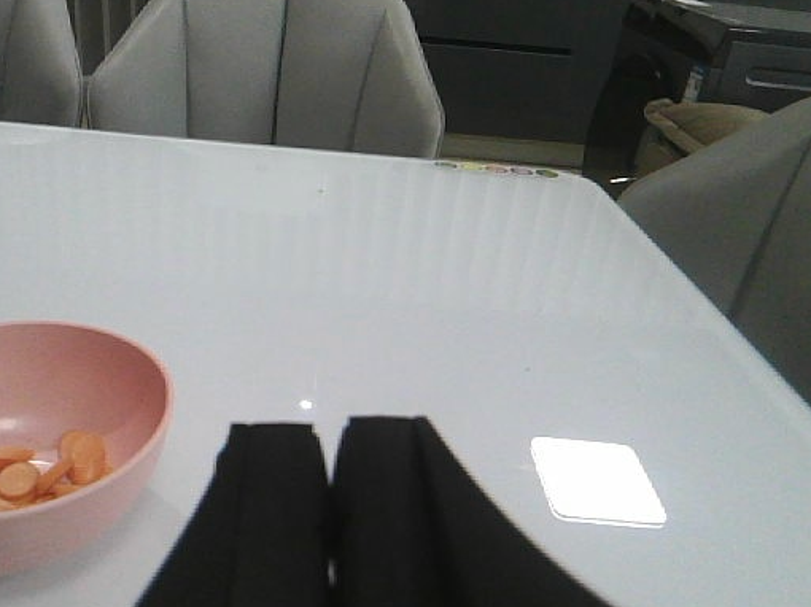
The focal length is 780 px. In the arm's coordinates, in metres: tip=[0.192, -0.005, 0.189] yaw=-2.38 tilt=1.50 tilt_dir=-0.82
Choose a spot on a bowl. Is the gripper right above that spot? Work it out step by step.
Bowl: at (18, 383)
Going straight down, the gripper lands at: (331, 480)
Gap right in the image ~ -0.136 m
Gap up in the image ~ 0.221 m
Image right, in the arm's axes = (cos(yaw), sin(yaw)) = (cos(-2.38), sin(-2.38)) = (-0.724, -0.690)
Image up, in the arm's axes = (-sin(yaw), cos(yaw)) = (0.690, -0.724)
Move = gap right * image right + gap up * image up = -0.136 * (-0.724, -0.690) + 0.221 * (0.690, -0.724) = (0.251, -0.066) m
New position = tip + move = (0.192, -0.005) + (0.251, -0.066) = (0.443, -0.071) m
Distance to move = sqrt(0.251**2 + (-0.066)**2) = 0.260 m
Lined up (within 0.02 m)? 0.260 >= 0.02, so no
